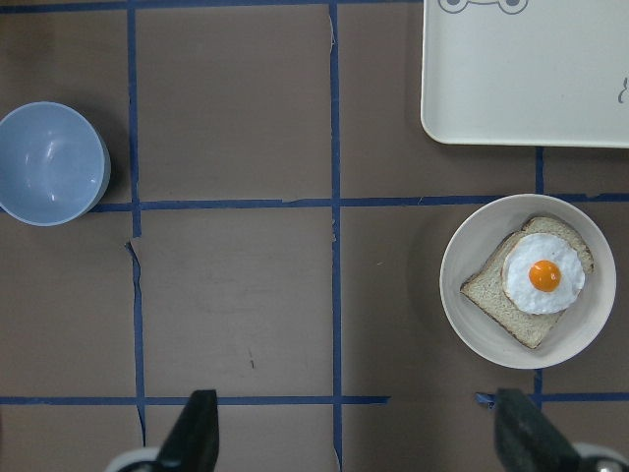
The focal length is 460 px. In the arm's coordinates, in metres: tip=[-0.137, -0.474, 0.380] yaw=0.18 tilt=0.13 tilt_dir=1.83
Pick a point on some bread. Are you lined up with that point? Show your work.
Bread: pixel (484, 287)
Spot straight below the gripper: (333, 289)
Offset right in the picture ≈ 0.171 m
Offset up in the picture ≈ 0.002 m
Picture right, in the arm's axes = (cos(yaw), sin(yaw)) = (cos(0.18), sin(0.18)) = (0.984, 0.179)
Picture up, in the arm's axes = (-sin(yaw), cos(yaw)) = (-0.179, 0.984)
Move = offset right * picture right + offset up * picture up = 0.171 * (0.984, 0.179) + 0.002 * (-0.179, 0.984) = (0.168, 0.033) m
Goal = tip + move = (-0.137, -0.474) + (0.168, 0.033) = (0.031, -0.441) m
Distance to move = sqrt(0.168^2 + 0.033^2) = 0.171 m
Lined up (within 0.02 m)? 0.171 >= 0.02, so no
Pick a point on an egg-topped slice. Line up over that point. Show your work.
Egg-topped slice: pixel (543, 270)
Spot straight below the gripper: (333, 289)
Offset right in the picture ≈ 0.232 m
Offset up in the picture ≈ 0.021 m
Picture right, in the arm's axes = (cos(yaw), sin(yaw)) = (cos(0.18), sin(0.18)) = (0.984, 0.179)
Picture up, in the arm's axes = (-sin(yaw), cos(yaw)) = (-0.179, 0.984)
Move = offset right * picture right + offset up * picture up = 0.232 * (0.984, 0.179) + 0.021 * (-0.179, 0.984) = (0.225, 0.062) m
Goal = tip + move = (-0.137, -0.474) + (0.225, 0.062) = (0.088, -0.412) m
Distance to move = sqrt(0.225^2 + 0.062^2) = 0.233 m
Already lined up (within 0.02 m)? 0.233 >= 0.02, so no
